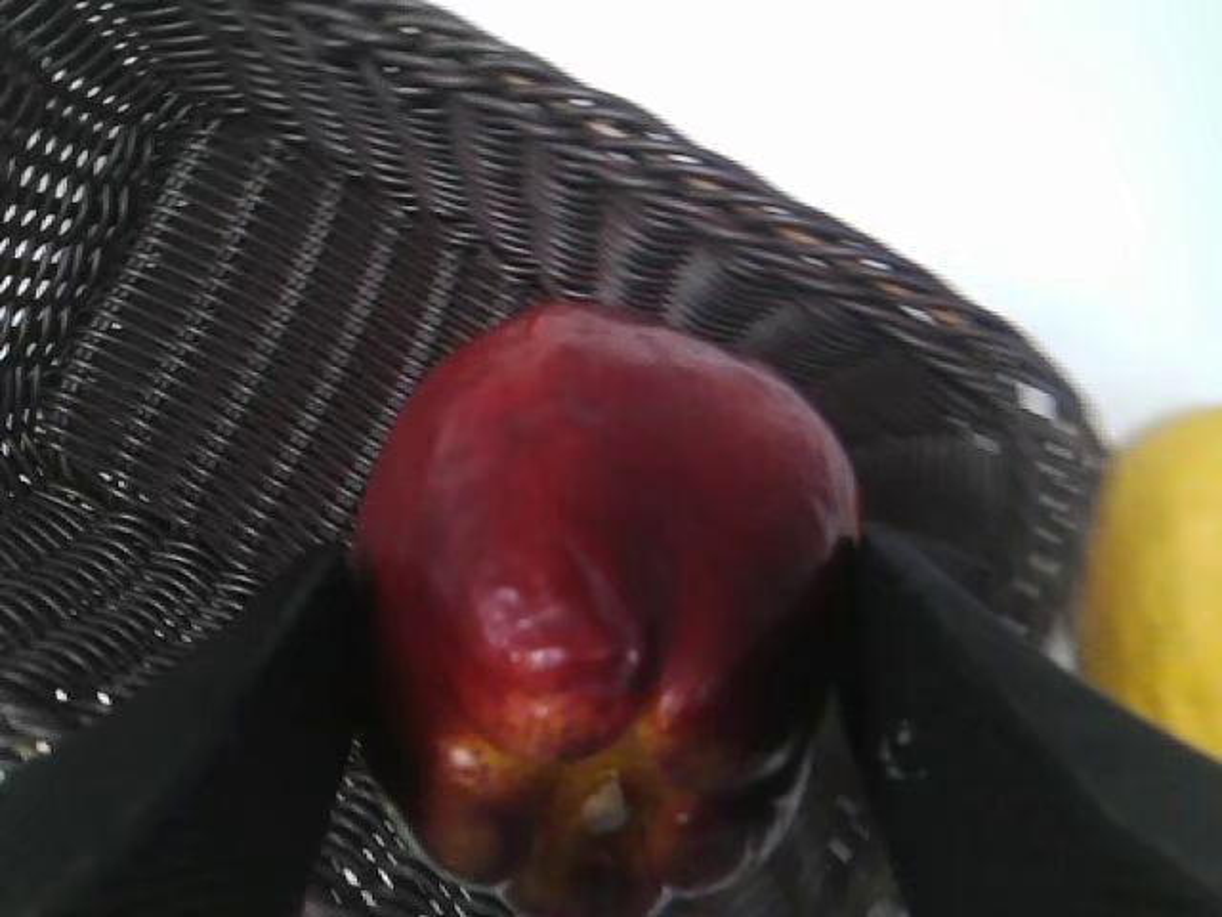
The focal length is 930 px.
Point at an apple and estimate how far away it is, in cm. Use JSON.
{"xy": [608, 524], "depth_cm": 9.2}
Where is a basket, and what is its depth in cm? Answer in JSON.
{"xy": [270, 201], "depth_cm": 29.2}
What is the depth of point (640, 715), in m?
0.090
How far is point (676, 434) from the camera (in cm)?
10.0
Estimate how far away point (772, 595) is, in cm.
9.9
